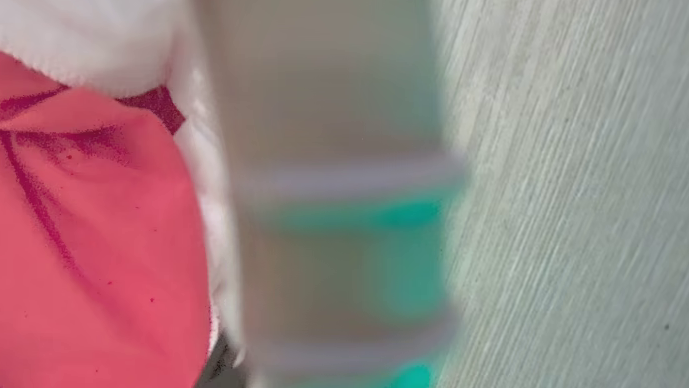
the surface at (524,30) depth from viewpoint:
7.4 in
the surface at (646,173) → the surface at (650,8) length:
2.3 in
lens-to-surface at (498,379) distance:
8.0 in
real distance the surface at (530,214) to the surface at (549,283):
1.1 in
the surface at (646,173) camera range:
7.6 in
